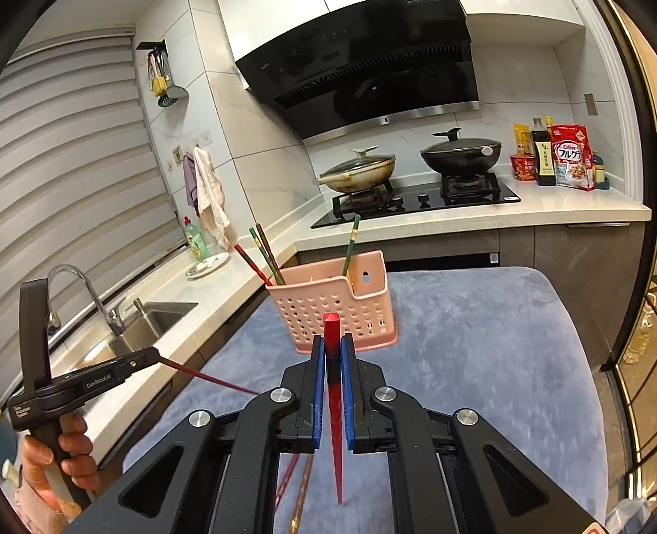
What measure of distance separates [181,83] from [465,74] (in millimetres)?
1153

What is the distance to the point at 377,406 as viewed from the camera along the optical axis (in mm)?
67

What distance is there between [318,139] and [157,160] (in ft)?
2.685

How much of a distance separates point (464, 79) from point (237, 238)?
116.3 cm

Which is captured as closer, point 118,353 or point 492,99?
point 118,353

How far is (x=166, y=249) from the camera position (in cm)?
106.1

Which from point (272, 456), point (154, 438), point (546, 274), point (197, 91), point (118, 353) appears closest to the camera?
point (272, 456)

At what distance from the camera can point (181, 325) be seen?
58.1cm

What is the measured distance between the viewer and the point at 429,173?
3.776 ft

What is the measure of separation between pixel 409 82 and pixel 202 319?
1141 millimetres

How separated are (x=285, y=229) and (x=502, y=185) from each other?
0.904 meters

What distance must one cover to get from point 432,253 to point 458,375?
50.4 cm

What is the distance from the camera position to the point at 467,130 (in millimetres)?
985

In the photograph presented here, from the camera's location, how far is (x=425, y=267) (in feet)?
2.610

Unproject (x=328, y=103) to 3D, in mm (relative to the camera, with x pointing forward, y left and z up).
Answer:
(1036, 5, 746)

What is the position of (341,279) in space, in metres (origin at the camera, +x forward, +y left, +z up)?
(0.371, -0.018, -0.018)

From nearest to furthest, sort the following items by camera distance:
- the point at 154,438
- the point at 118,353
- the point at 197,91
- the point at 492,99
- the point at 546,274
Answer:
the point at 154,438 → the point at 546,274 → the point at 118,353 → the point at 197,91 → the point at 492,99

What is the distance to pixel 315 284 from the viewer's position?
0.381m

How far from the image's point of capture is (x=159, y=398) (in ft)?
1.378

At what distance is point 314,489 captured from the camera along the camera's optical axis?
0.225 metres

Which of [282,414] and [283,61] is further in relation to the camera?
[283,61]

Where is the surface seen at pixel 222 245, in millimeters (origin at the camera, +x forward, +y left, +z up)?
(1062, 453, 93)

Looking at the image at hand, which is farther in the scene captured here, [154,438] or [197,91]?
[197,91]
